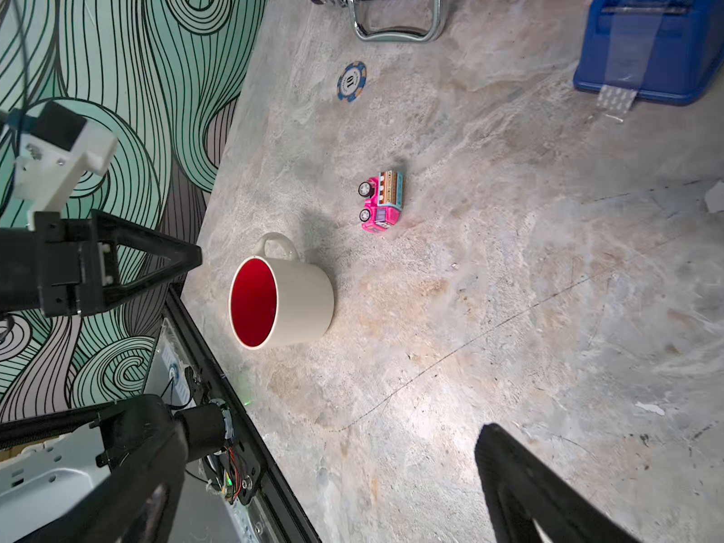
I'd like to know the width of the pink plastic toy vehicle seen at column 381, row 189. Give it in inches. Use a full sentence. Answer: To fit around the pink plastic toy vehicle seen at column 381, row 189, the fingers should spread 1.3 in.
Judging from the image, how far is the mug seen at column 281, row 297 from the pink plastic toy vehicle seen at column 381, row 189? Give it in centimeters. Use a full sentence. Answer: In the real scene, the mug seen at column 281, row 297 and the pink plastic toy vehicle seen at column 381, row 189 are separated by 12.9 cm, point to point.
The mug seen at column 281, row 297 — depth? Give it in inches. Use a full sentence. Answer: Looking through the camera, the mug seen at column 281, row 297 is about 11.0 in away.
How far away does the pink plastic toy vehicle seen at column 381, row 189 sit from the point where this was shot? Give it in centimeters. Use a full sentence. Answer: Relative to the camera, the pink plastic toy vehicle seen at column 381, row 189 sits at a depth of 27.8 cm.
